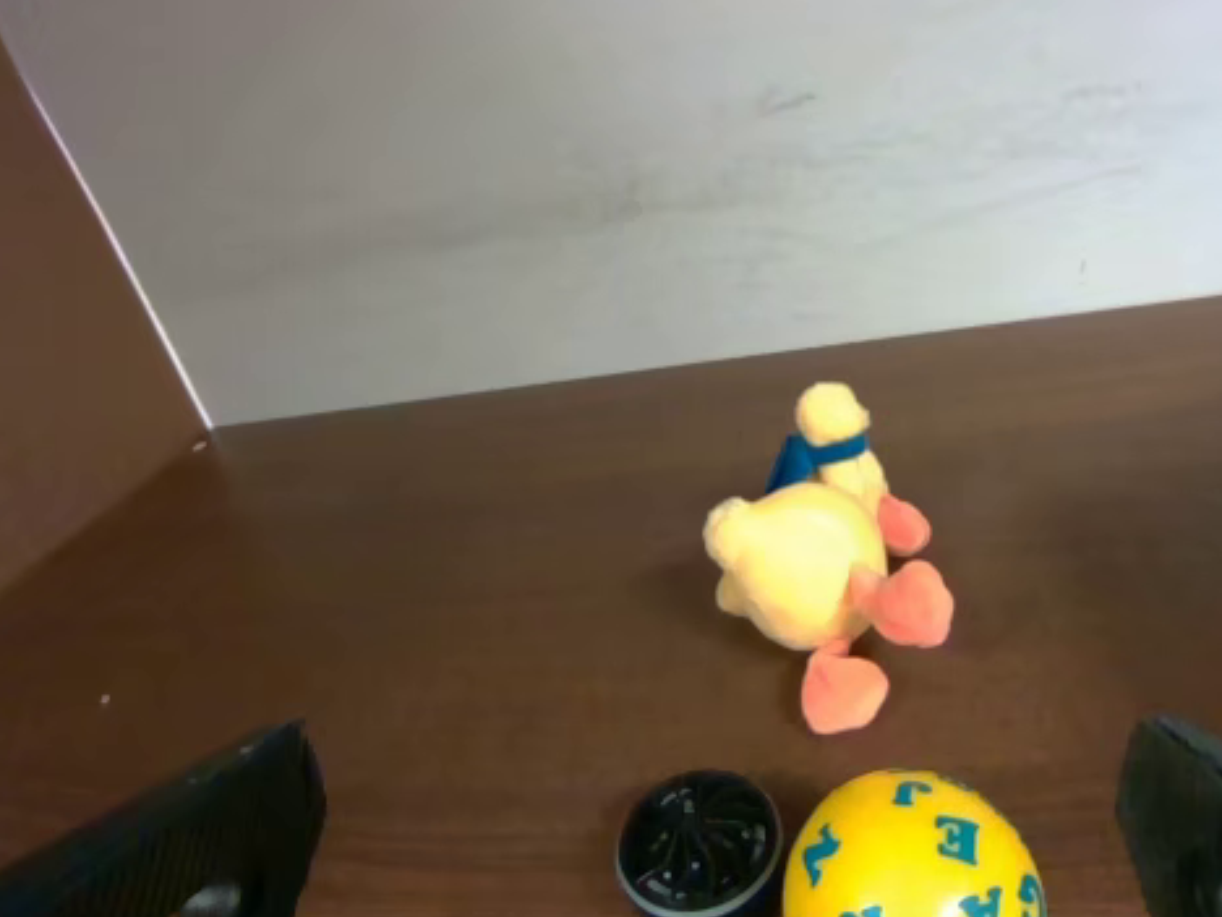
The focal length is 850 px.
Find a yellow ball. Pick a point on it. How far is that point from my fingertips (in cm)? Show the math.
Where the fingertips would meet: pixel (717, 764), depth ≈ 9.5 cm
Yellow ball: pixel (912, 863), depth ≈ 20.8 cm
Forward = object depth - fingertip depth = 20.8 - 9.5 = 11.3 cm
Right of the fingertips ≈ 4.7 cm
Down from the fingertips ≈ 6.4 cm
Distance = √(forward² + right² + down²) = √(11.3² + 4.7² + 6.4²) = 13.8 cm
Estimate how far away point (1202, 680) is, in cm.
30.3
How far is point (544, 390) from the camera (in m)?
0.66
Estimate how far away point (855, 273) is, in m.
0.60
